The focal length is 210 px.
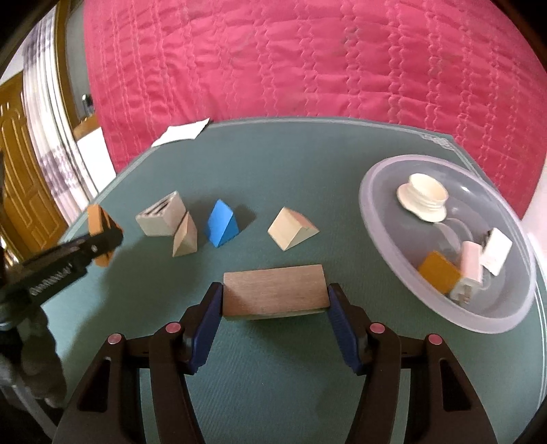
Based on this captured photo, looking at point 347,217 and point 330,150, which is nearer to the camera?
point 347,217

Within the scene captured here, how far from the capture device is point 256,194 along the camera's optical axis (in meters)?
0.244

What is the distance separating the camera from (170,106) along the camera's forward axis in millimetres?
483

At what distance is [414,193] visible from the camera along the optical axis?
18.3cm

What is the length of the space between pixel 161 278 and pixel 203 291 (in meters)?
0.049

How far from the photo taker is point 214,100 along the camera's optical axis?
458 mm

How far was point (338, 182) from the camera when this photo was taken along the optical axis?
0.802 ft

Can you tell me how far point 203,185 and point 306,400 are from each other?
0.271 meters

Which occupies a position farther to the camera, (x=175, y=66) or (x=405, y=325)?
(x=175, y=66)

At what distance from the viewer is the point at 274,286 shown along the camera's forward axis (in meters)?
0.118

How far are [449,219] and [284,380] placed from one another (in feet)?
0.757

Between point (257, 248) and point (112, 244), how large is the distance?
0.435ft

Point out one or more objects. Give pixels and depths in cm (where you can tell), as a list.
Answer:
- pale wedge (291,229): 17.9 cm
- orange block (439,272): 11.3 cm
- tan wedge (186,236): 17.9 cm
- clear plastic bowl (376,219)
- brown wooden block (274,289): 11.7 cm
- blue wedge (222,224): 18.8 cm

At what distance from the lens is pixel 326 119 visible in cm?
41.3

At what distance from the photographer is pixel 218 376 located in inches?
4.38

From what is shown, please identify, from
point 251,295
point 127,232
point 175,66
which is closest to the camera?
point 251,295

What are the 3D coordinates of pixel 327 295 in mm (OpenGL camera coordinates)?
(30, -37, -113)

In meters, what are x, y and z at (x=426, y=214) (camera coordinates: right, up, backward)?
(0.159, 0.018, -0.178)
